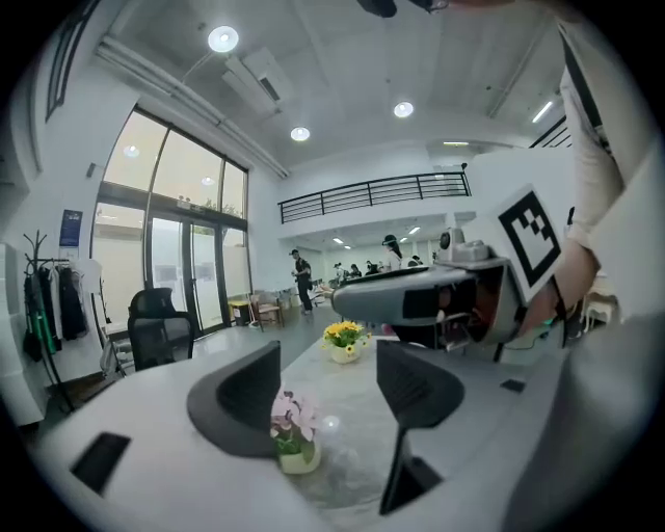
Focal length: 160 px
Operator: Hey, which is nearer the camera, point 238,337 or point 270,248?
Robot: Point 238,337
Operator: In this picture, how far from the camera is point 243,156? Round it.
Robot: Around 3.2 m
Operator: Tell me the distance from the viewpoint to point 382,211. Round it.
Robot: Around 3.9 m
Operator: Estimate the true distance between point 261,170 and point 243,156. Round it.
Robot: Around 0.7 m
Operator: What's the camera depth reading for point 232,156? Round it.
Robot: Around 3.1 m
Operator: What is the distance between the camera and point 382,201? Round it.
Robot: Around 3.9 m
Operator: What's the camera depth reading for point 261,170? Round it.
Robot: Around 3.9 m
